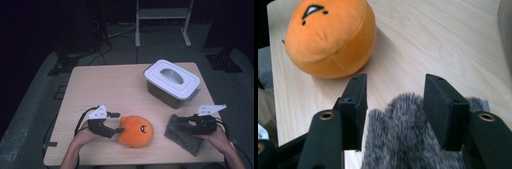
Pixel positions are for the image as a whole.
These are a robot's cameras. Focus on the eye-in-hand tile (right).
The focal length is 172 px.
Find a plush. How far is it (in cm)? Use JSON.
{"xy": [330, 35], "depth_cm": 18.1}
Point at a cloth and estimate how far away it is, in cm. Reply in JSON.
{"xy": [401, 134], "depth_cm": 14.8}
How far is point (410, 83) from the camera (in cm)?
22.2
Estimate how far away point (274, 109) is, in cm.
35.5
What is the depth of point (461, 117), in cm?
7.1
